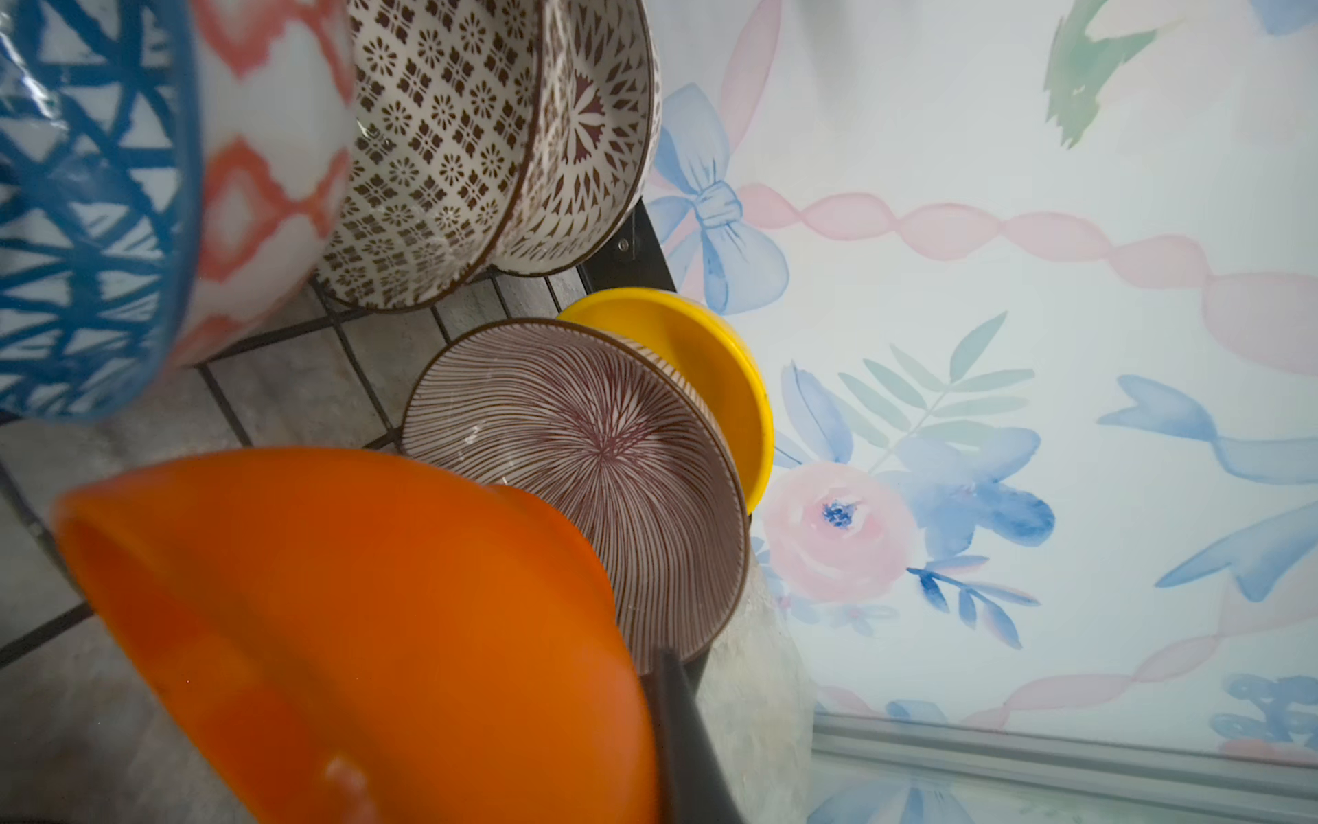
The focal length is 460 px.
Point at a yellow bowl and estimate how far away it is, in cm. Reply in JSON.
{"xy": [666, 321], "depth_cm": 17.7}
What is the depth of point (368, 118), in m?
0.163
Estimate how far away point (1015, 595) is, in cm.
36.0
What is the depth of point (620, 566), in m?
0.177
